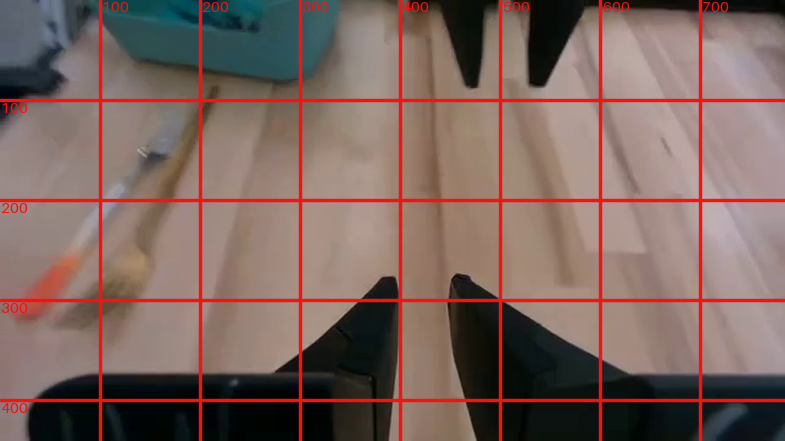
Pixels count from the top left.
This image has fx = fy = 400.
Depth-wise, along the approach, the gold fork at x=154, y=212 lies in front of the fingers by 15.4 centimetres.
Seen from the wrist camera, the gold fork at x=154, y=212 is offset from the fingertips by 16.9 centimetres left.
